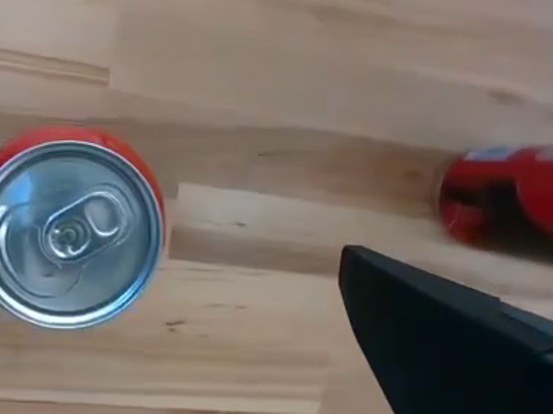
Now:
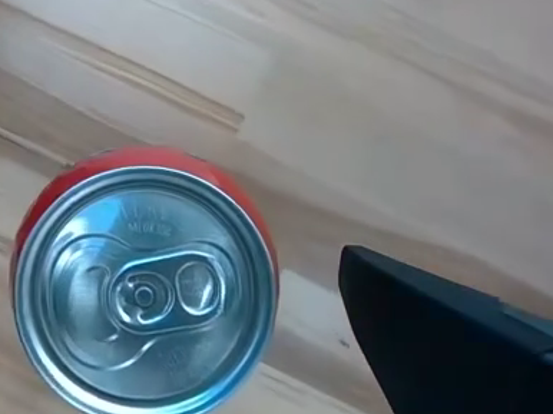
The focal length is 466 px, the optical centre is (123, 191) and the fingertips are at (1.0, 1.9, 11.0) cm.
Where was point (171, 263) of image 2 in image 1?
[80, 207]
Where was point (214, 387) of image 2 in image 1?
[136, 281]
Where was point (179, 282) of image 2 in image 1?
[90, 218]
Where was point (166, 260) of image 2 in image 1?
[76, 205]
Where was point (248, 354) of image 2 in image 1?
[151, 251]
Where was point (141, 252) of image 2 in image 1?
[56, 206]
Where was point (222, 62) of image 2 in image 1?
[76, 28]
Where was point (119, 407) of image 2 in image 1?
[78, 317]
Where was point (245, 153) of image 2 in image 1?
[119, 100]
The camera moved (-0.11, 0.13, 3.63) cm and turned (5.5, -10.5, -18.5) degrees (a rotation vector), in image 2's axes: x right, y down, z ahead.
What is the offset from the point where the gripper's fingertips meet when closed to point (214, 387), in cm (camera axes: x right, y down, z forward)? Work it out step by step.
Same point in image 1: (136, 281)
Lens distortion: small
Corrected for the turn = (136, 281) rotated by (-5.5, 10.5, 18.5) degrees = (185, 343)
Parallax in y = 343 - 387 = -44 px
Pixels from centre = 343 - 191 = 152 px
Depth = (focal length * move down - pixels from centre * move ahead) / parallax = (466 * 0.13 - 152 * 3.63) / (-44) = (60.58 - 551.76) / (-44) = -491.18 / (-44) = 11.2 cm
Right of the camera = (x - centre x) * depth / focal length = (214 - 123) * 11.2 / 466 = 2.2 cm
Down from the camera = (y - centre y) * depth / focal length = (387 - 191) * 11.2 / 466 = 4.7 cm
Offset = (right, down, depth) - fingertips = (2.2, 4.7, 11.2) - (1.0, 1.9, 11.0) = (1.2, 2.8, 0.2) cm
Between the fingers? no
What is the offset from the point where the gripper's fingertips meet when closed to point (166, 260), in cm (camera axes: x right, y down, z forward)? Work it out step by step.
Same point in image 1: (76, 205)
Lens distortion: small
Corrected for the turn = (76, 205) rotated by (-5.5, 10.5, 18.5) degrees = (151, 247)
Parallax in x = 151 - 166 = -15 px
Pixels from centre = 151 - 123 = 28 px
Depth = (focal length * move right - pixels from centre * move ahead) / parallax = (466 * (-0.11) - 28 * 3.63) / (-15) = (-51.26 - 101.64) / (-15) = -152.9 / (-15) = 10.2 cm
Right of the camera = (x - centre x) * depth / focal length = (166 - 123) * 10.2 / 466 = 0.9 cm
Down from the camera = (y - centre y) * depth / focal length = (260 - 191) * 10.2 / 466 = 1.5 cm
Offset = (right, down, depth) - fingertips = (0.9, 1.5, 10.2) - (1.0, 1.9, 11.0) = (-0.1, -0.4, -0.8) cm
Between the fingers? yes
